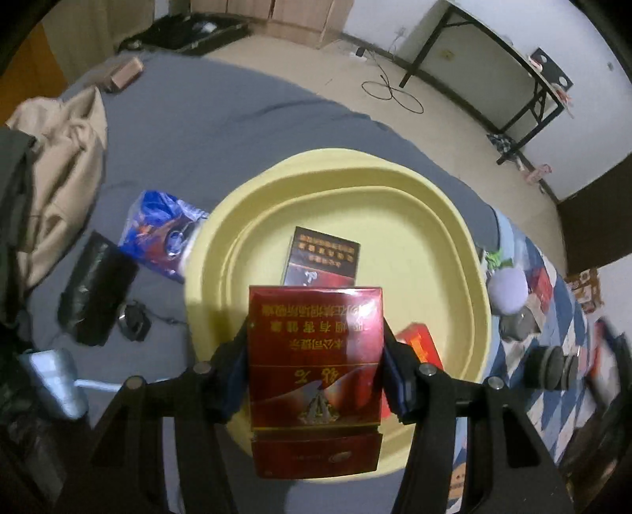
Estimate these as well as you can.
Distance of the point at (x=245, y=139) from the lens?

Looks like 8 inches.

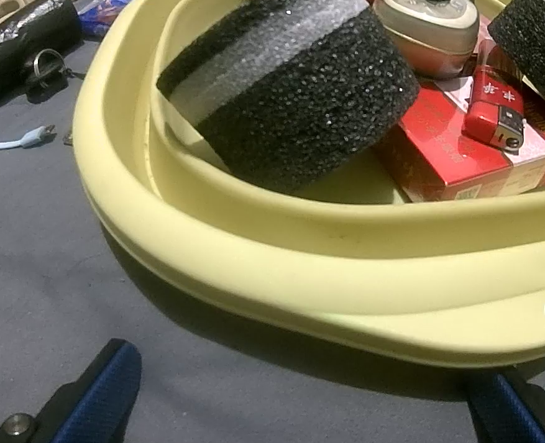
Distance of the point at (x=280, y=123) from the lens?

Looks like 4 inches.

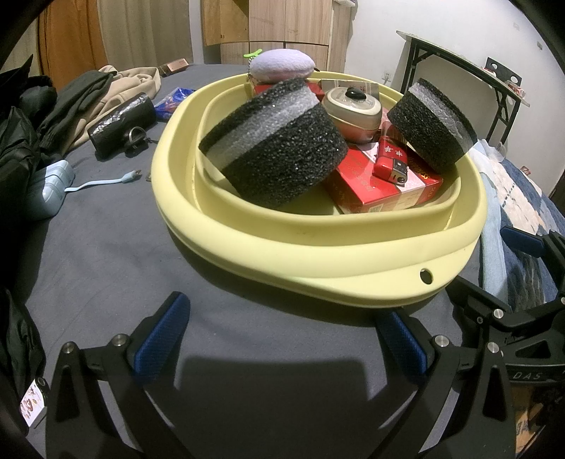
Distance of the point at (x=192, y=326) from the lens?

Looks like 4 inches.

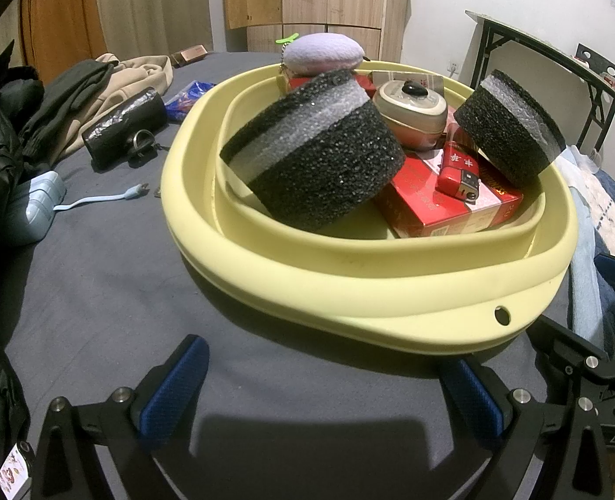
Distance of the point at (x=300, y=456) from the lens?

Looks like 3 inches.

